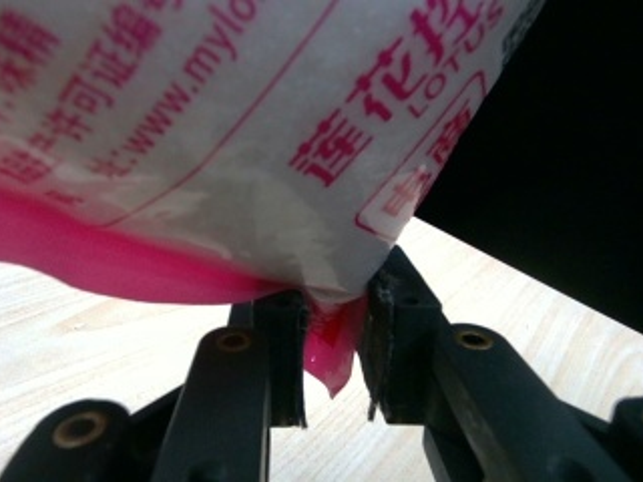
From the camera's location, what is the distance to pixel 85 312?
0.173m

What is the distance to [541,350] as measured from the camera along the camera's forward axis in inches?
9.27

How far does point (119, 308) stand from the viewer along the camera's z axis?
0.181m

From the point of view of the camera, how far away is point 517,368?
0.065m

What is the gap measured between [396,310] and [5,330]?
155mm

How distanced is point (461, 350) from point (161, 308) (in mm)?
151

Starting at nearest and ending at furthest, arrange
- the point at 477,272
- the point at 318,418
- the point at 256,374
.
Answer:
the point at 256,374 < the point at 318,418 < the point at 477,272

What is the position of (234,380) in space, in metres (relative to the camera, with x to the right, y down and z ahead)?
(-0.012, 0.020, 0.061)

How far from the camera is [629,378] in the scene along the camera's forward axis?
23.4cm

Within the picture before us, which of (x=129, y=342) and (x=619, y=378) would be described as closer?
(x=129, y=342)

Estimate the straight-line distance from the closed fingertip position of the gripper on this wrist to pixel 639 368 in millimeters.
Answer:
223

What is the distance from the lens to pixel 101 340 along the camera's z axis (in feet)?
0.536

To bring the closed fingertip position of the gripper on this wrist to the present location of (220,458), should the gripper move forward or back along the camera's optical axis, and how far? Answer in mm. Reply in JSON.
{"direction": "back", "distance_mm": 65}

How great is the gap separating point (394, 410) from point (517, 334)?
0.612ft

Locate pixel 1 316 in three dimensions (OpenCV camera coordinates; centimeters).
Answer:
(-12.4, 2.9, 15.9)

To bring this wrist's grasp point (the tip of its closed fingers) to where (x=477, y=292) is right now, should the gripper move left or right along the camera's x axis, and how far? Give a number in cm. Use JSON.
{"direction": "right", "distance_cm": 9.1}

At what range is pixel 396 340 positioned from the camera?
7.5 cm

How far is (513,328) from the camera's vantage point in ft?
0.803

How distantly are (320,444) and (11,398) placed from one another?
0.103 metres

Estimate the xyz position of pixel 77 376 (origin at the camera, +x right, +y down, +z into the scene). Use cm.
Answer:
(-8.6, 4.8, 14.7)

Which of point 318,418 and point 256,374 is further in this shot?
point 318,418

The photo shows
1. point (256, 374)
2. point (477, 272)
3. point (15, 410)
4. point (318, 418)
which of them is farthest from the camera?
point (477, 272)

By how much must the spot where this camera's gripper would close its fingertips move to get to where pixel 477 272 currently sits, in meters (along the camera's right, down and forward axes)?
(0.099, 0.014, 0.178)

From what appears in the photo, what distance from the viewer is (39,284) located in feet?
0.586

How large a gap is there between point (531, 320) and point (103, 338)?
0.227 m

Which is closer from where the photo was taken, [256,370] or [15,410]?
[256,370]
